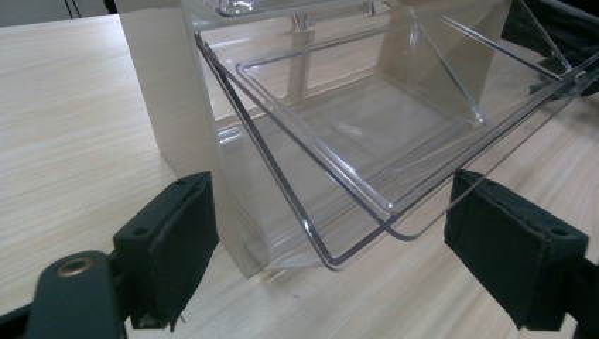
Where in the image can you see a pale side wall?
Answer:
(175, 120)
